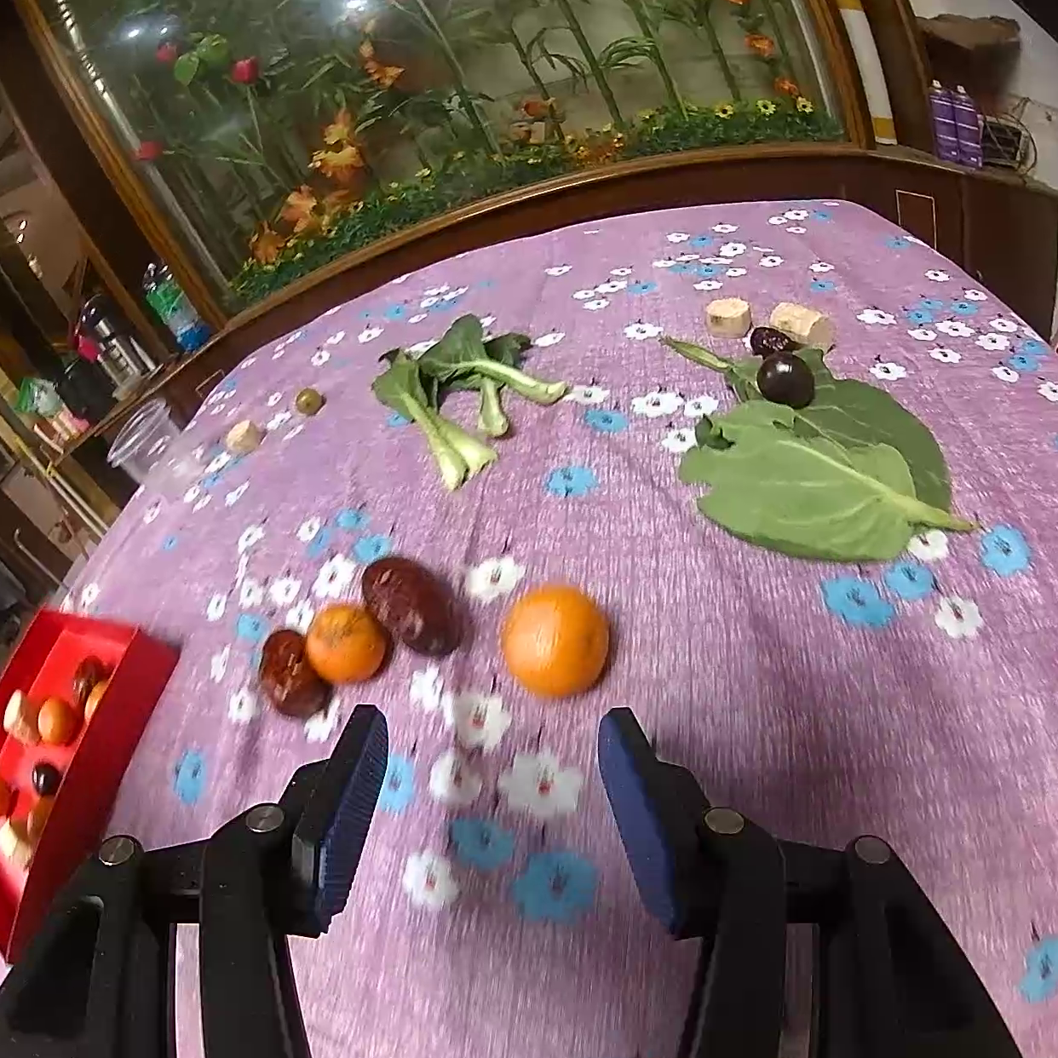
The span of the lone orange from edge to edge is 3.6 cm.
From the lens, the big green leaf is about 17.1 cm away.
